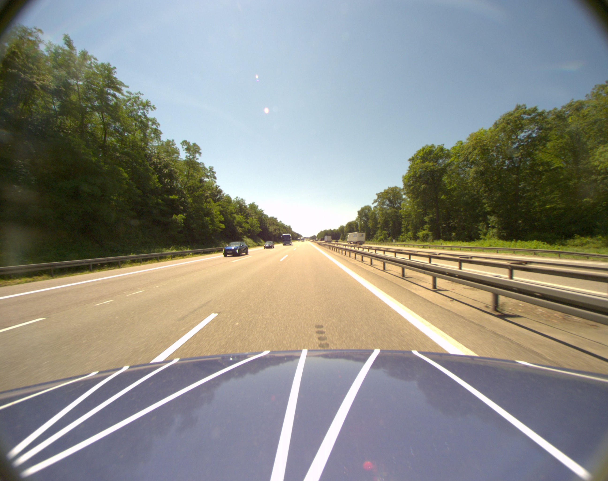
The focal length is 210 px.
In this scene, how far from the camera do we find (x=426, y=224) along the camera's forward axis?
6888cm

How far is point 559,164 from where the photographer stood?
40.9 meters

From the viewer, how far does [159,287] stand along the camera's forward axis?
816cm

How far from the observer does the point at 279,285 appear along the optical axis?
7811mm

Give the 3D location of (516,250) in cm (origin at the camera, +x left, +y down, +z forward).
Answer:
(-2293, 85, 2313)

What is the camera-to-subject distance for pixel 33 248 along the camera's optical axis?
13.4 m

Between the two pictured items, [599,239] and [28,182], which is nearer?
[28,182]

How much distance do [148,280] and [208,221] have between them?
26.9 m

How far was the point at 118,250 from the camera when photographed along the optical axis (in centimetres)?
1881

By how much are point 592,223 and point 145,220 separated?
59250mm

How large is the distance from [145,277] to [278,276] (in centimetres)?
691

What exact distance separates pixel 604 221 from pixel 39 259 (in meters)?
56.8

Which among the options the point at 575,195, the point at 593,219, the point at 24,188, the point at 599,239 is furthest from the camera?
the point at 575,195

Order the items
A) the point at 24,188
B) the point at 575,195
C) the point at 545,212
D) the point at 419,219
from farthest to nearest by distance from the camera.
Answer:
the point at 419,219 → the point at 545,212 → the point at 575,195 → the point at 24,188

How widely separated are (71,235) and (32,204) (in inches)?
127

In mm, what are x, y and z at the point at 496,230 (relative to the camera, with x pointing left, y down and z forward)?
(-35104, -2268, 39169)

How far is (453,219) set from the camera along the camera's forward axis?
65606mm

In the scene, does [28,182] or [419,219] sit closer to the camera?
[28,182]

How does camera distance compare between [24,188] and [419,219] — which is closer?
[24,188]

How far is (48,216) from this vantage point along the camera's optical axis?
1386 cm

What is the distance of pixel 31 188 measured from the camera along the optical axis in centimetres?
1363

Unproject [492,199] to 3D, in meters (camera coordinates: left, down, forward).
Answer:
(-35.53, -8.23, 40.54)

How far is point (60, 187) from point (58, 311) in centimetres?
1574
